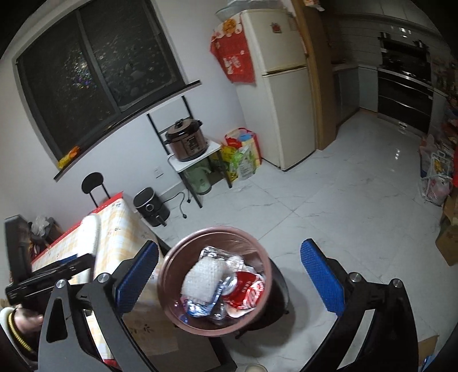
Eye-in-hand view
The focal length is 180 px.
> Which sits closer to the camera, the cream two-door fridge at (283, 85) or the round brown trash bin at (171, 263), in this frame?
Pretty sure it's the round brown trash bin.
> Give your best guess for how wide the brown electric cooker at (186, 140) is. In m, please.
0.270 m or so.
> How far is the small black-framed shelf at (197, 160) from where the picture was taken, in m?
Roughly 1.279 m.
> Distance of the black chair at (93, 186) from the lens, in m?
Maybe 1.037 m.
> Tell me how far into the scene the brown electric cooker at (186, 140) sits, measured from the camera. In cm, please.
117.3 cm, roughly.
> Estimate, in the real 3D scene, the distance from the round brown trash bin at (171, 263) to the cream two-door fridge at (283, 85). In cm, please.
It comes to 126.7 cm.
